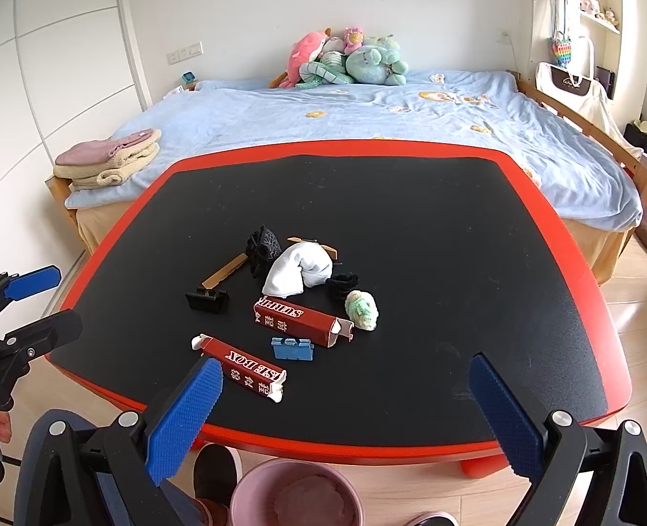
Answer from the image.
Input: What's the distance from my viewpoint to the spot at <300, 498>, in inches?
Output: ~18.3 inches.
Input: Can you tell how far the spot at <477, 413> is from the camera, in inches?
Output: ~7.0 inches.
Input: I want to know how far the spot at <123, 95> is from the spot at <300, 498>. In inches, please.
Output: ~83.9 inches.
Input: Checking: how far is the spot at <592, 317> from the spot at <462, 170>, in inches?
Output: ~12.0 inches.
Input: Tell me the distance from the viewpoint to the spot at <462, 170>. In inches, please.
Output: ~16.7 inches.
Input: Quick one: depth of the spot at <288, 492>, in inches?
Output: ~18.8 inches.
